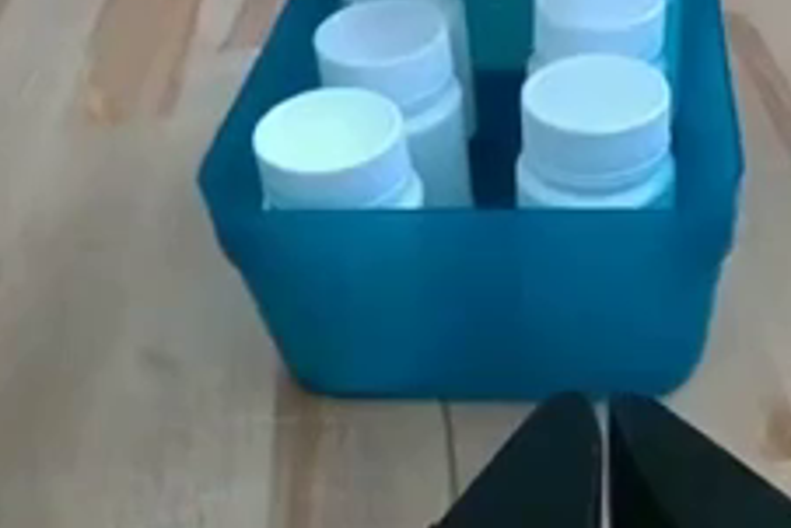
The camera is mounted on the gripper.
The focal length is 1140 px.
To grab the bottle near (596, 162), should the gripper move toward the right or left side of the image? right
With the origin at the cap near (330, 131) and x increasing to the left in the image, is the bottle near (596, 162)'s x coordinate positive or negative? negative
